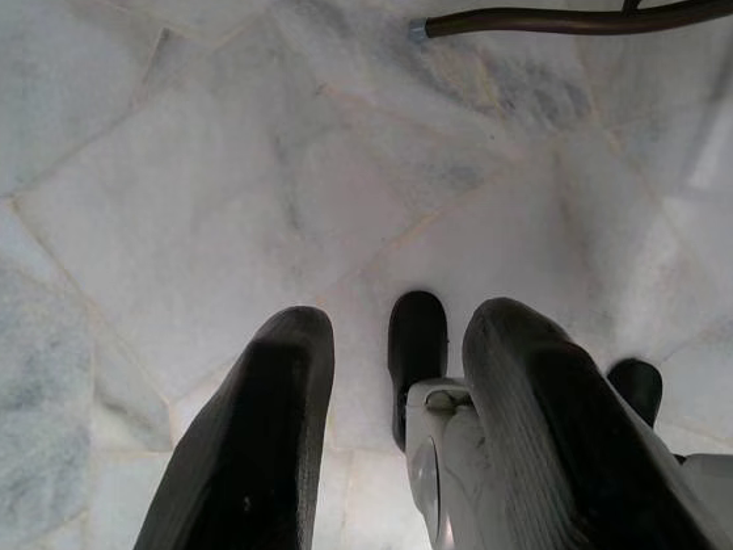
the surface at (466, 352) depth from viewpoint (cm) ... 11
the surface at (13, 131) z distance from camera (cm) ... 65
the surface at (306, 51) range from camera (cm) ... 66
the surface at (682, 362) camera depth (cm) ... 66
measured depth of the surface at (619, 4) (cm) ... 65
3D distance between the surface at (418, 222) and the surface at (619, 4) (cm) ... 36
Euclidean distance the surface at (13, 131) to the surface at (306, 51) (cm) ... 37
the surface at (113, 9) distance from lens (cm) ... 65
